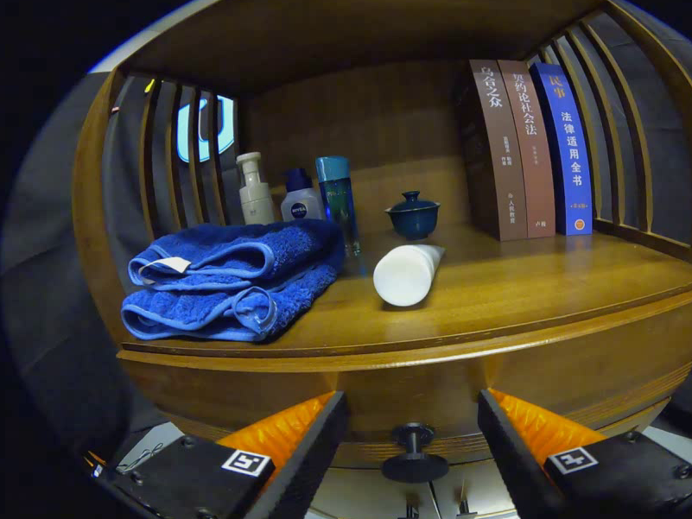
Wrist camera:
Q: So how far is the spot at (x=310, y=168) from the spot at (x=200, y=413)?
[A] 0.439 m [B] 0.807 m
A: A
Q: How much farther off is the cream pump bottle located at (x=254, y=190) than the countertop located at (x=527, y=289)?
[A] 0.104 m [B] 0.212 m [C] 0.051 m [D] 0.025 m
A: B
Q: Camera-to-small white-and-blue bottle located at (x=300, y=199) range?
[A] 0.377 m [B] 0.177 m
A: A
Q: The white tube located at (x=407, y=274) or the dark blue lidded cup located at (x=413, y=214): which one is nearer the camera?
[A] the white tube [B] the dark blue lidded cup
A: A
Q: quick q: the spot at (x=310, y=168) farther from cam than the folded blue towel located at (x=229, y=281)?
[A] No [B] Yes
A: B
